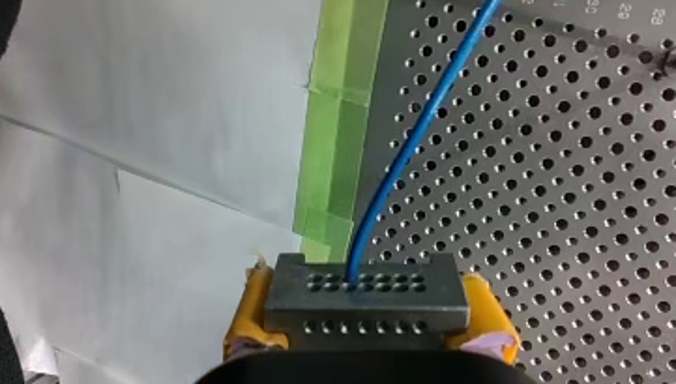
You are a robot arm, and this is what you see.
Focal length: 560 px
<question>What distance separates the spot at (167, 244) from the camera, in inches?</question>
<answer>21.1 in</answer>
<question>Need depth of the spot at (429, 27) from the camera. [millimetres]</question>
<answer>399 mm</answer>
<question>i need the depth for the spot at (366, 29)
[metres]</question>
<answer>0.415 m</answer>
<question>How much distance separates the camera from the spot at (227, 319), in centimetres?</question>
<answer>53.0 cm</answer>
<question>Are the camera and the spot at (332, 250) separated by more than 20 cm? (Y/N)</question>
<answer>Y</answer>
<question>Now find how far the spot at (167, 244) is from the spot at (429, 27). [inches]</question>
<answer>12.2 in</answer>
